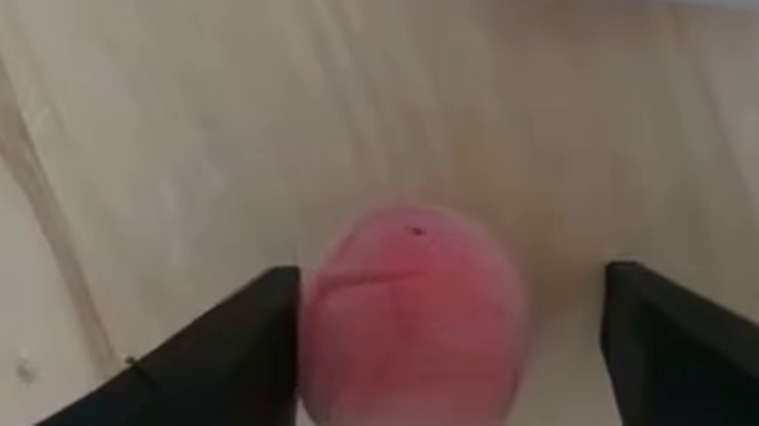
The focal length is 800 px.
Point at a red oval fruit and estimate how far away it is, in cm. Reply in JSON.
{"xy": [410, 315], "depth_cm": 8.8}
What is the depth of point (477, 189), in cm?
11.0
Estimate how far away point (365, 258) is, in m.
0.091
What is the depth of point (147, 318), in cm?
12.0
